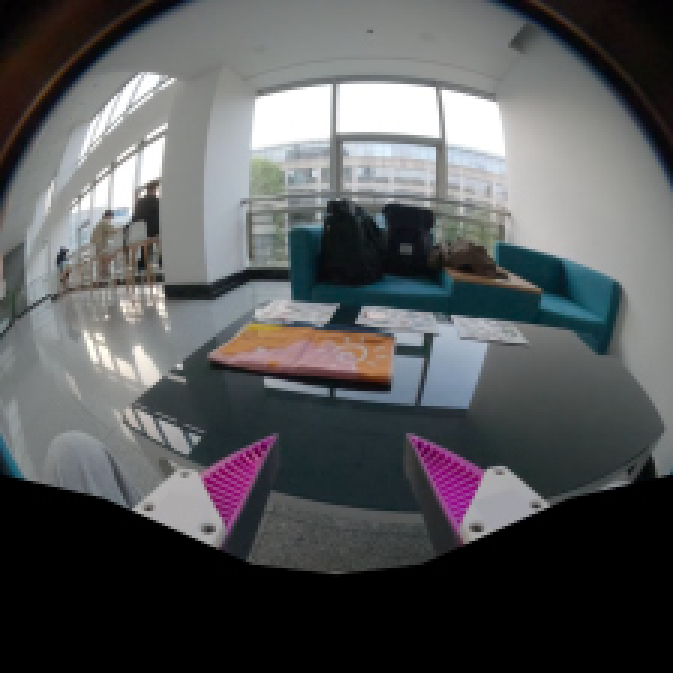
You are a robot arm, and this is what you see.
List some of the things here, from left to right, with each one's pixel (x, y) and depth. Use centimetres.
- wooden chair: [136, 238]; 231.5 cm
- wooden chair: [154, 247]; 298.3 cm
- orange folded cloth: [256, 347]; 51.1 cm
- black backpack: [353, 247]; 106.1 cm
- printed paper sheet: [371, 316]; 69.5 cm
- teal sofa: [398, 292]; 107.1 cm
- black backpack: [410, 244]; 136.0 cm
- brown bag: [467, 256]; 103.4 cm
- printed paper sheet: [470, 328]; 63.1 cm
- wooden side table: [512, 298]; 94.1 cm

